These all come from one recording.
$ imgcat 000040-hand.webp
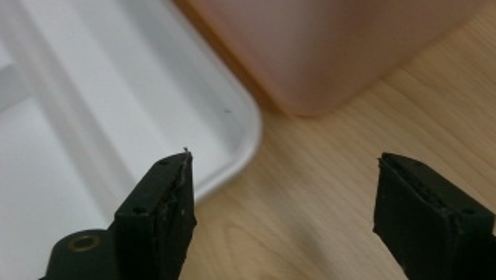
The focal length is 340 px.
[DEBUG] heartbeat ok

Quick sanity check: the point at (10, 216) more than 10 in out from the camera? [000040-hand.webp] No
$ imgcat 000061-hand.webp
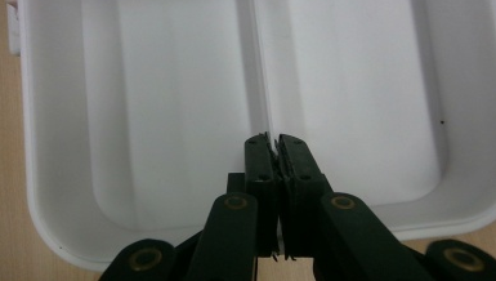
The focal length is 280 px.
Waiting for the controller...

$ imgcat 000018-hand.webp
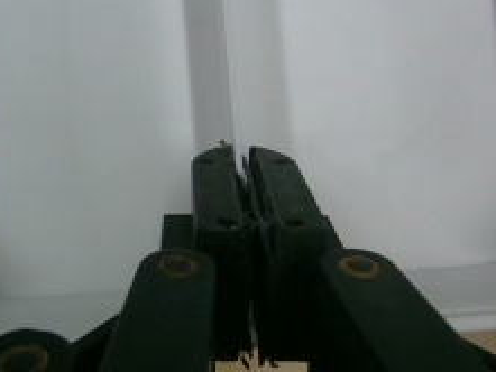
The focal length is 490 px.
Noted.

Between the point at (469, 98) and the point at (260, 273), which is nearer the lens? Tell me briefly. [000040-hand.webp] Closer: the point at (260, 273)
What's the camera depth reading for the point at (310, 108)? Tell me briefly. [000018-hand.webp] The camera is 7.8 in from the point at (310, 108).
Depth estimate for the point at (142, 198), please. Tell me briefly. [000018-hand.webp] Its depth is about 7.6 in.
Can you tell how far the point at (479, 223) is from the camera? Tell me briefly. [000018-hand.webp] 7.9 in.
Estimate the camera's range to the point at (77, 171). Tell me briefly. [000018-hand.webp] Estimated at 7.5 in.
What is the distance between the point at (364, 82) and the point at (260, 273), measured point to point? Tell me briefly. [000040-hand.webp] It's about 4.2 in.
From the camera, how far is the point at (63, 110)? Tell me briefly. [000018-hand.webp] Close to 7.5 in.
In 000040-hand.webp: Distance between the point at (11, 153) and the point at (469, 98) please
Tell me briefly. About 9.6 in, straight-line.
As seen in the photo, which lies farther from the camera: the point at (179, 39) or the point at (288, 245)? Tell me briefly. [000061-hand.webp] The point at (179, 39) is the farther one.
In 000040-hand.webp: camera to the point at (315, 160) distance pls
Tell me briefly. Its depth is about 6.7 in.
